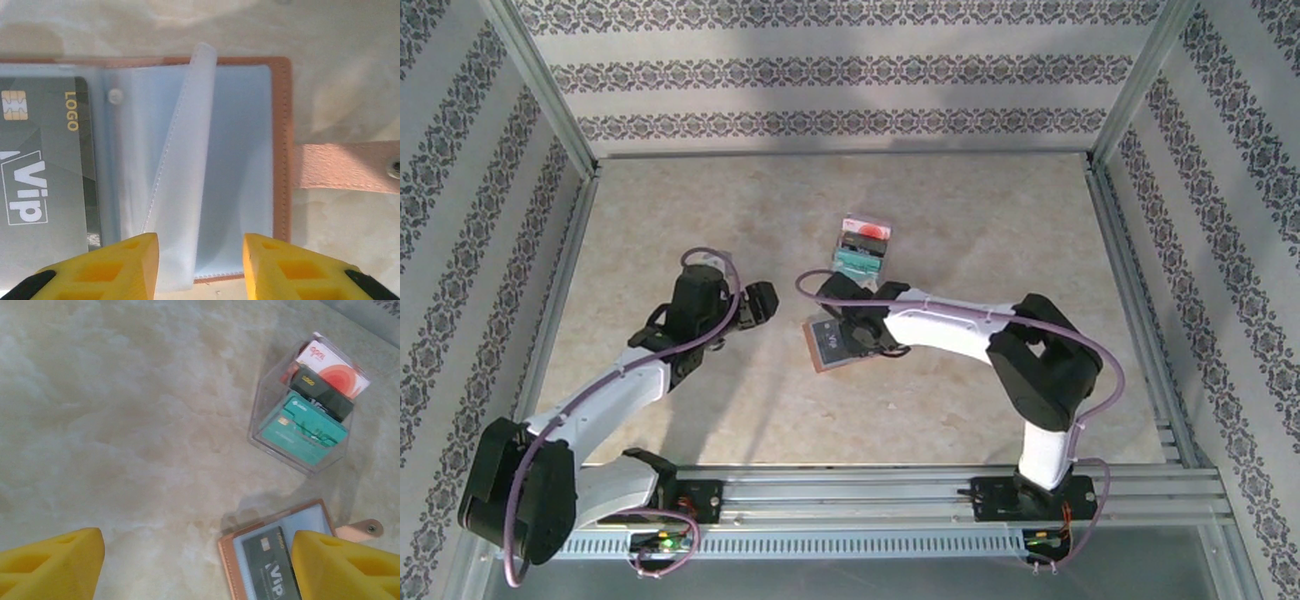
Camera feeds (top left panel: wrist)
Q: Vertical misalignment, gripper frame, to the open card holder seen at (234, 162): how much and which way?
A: Up by 1.7 centimeters
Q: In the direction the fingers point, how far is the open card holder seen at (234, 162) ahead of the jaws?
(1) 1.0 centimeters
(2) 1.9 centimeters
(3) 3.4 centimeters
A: 3
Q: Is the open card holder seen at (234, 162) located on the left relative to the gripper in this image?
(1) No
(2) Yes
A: 1
